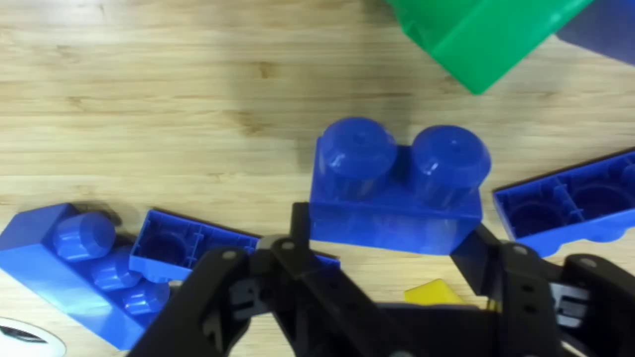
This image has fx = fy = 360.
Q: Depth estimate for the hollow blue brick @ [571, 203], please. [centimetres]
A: 18.8
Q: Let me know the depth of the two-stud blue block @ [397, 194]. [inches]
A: 5.2
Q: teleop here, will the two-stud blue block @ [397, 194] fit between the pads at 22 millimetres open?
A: No
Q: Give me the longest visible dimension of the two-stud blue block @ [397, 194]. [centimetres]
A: 6.3
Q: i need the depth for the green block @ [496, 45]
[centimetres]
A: 8.8
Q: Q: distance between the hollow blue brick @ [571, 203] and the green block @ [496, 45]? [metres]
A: 0.139
